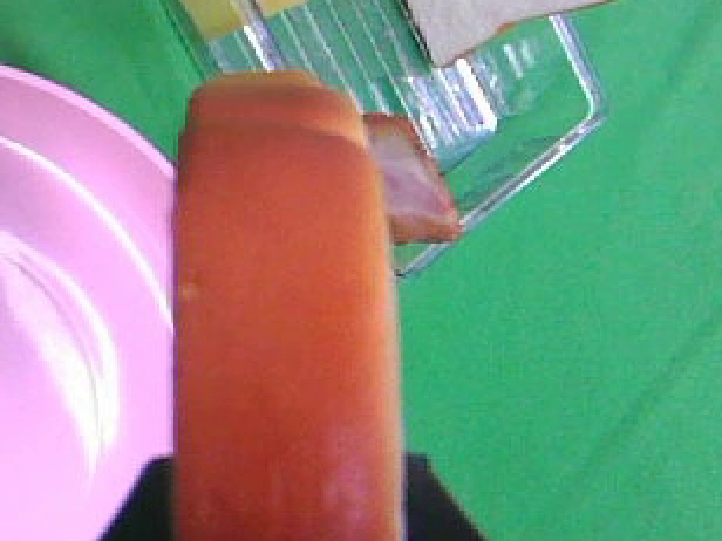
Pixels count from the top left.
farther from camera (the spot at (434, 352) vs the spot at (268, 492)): the spot at (434, 352)
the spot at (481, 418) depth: 459 millimeters
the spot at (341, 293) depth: 90 millimeters
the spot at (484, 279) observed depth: 467 millimeters
